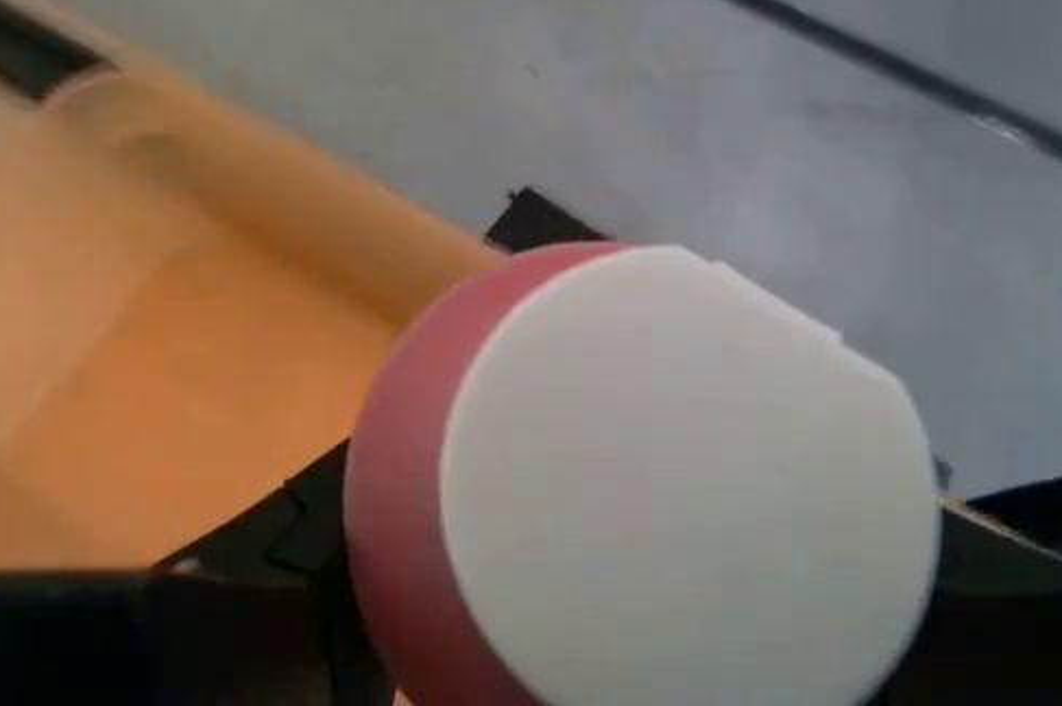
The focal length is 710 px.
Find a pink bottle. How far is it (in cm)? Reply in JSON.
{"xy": [655, 476], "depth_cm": 5.6}
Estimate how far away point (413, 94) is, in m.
1.294
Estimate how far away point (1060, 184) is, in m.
1.371
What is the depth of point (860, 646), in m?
0.054
